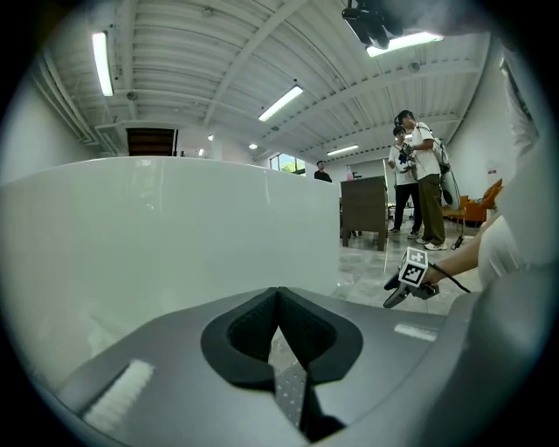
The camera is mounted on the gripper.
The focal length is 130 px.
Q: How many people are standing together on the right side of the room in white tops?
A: Two people in white tops are standing together there.
Q: Which one's further back, the spot at [327, 113] or the spot at [286, 134]?
A: the spot at [286, 134]
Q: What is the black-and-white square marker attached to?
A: The marker is on the dark handheld device at the end of the person's arm on the right.
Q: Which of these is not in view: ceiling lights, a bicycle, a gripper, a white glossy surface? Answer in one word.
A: Bicycle
